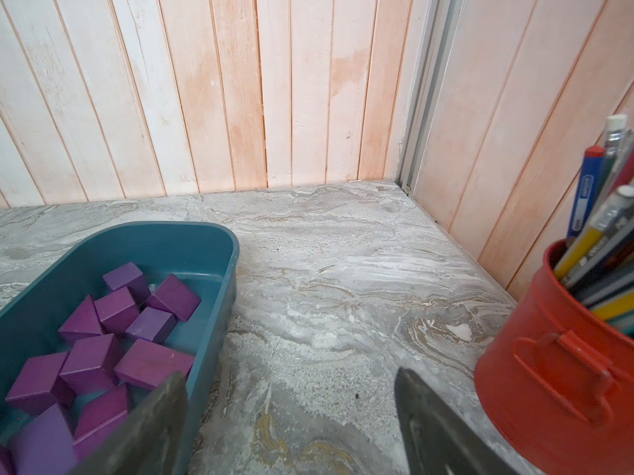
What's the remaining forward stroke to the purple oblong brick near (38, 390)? Approx. 2.5 inches.
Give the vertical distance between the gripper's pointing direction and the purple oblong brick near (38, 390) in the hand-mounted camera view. Down: 3.8 inches.
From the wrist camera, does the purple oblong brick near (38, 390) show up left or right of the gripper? Left.
